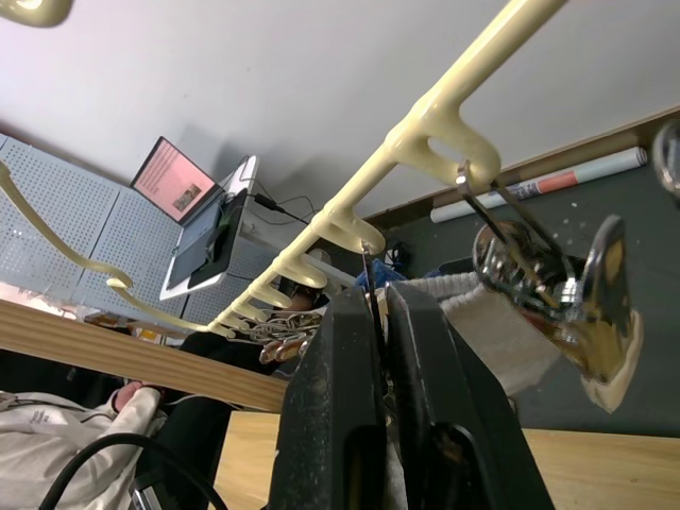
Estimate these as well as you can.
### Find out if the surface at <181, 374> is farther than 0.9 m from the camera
nope

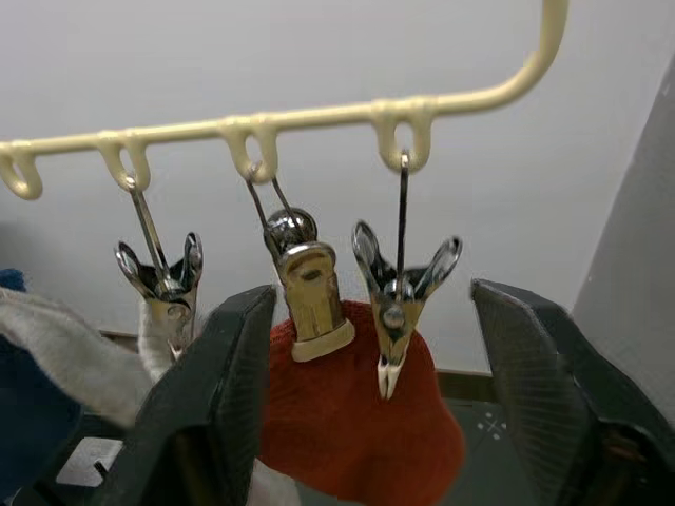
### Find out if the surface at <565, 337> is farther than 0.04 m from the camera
yep

